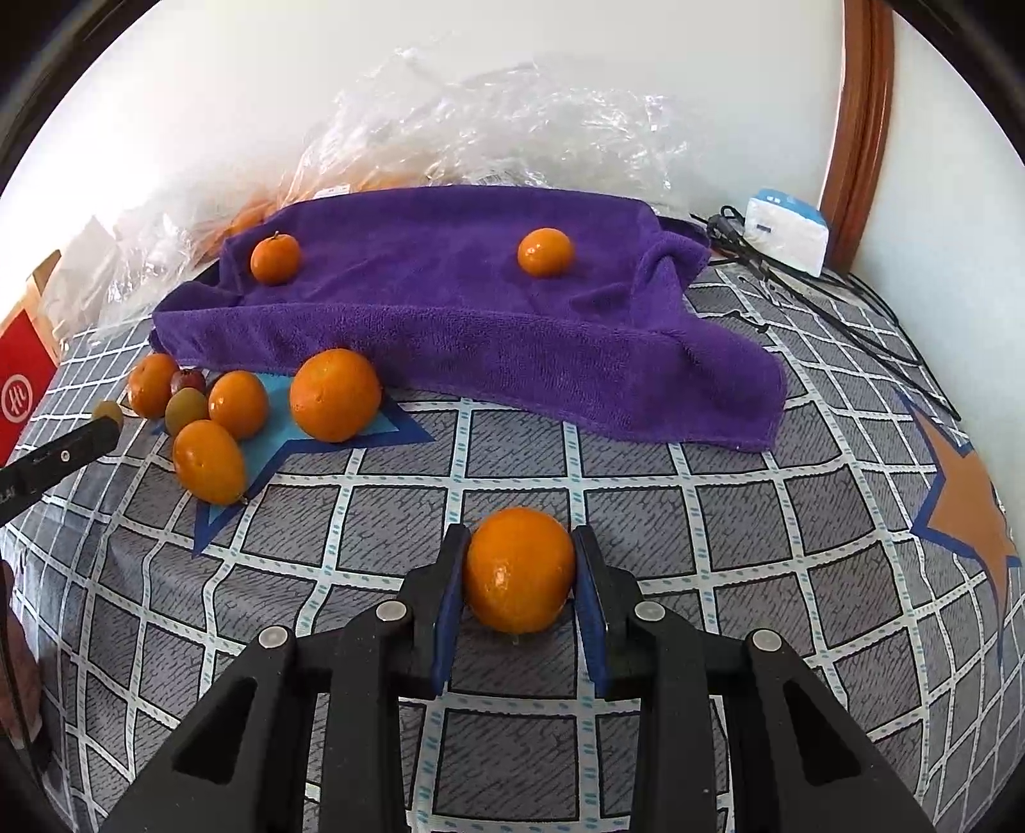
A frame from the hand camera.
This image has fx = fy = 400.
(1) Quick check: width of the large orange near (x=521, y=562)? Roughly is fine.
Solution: about 3 cm
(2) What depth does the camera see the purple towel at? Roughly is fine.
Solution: about 23 cm
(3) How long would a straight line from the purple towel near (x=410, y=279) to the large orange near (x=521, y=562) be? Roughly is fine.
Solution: about 20 cm
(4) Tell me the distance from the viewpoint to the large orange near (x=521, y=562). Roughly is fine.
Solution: about 10 cm
